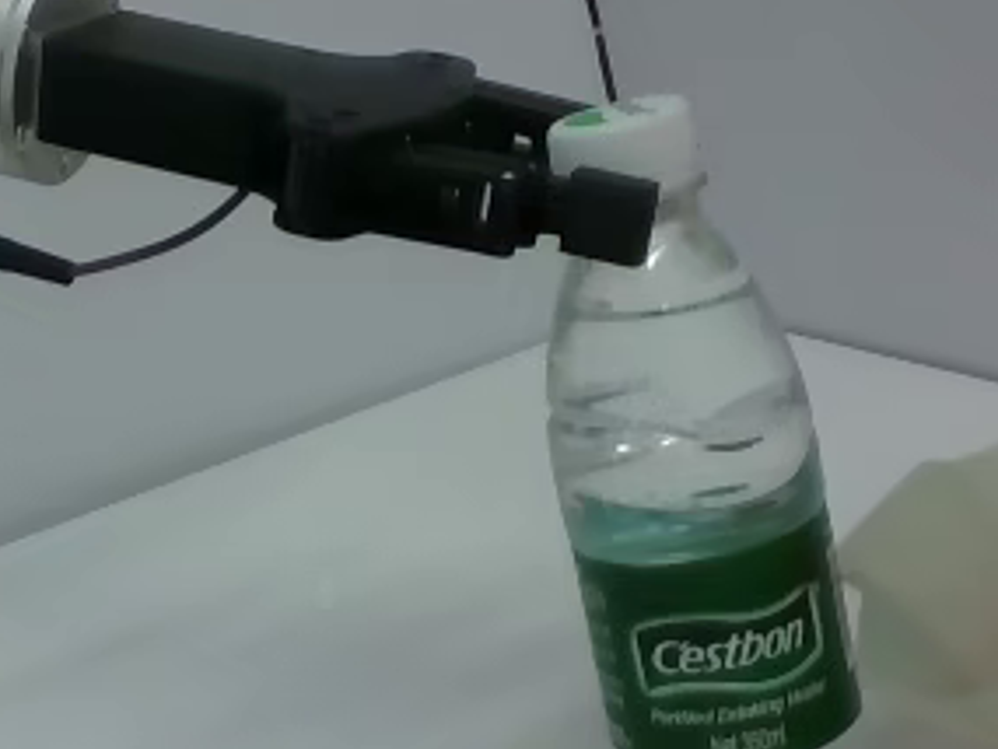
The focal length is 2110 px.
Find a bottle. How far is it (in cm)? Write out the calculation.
Pixel: (684, 453)
Endpoints: (563, 515), (818, 464)
Apparent size = sqrt((818 - 563)^2 + (515 - 464)^2) = 260 px
True size: about 5.8 cm
Depth = focal length * true size / apparent size = 2110 * 5.8 / 260 = 47.1 cm
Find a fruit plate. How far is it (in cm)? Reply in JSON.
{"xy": [964, 554], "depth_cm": 54.4}
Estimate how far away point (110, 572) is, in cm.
84.5
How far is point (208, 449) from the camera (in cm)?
94.6
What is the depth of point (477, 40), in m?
0.945
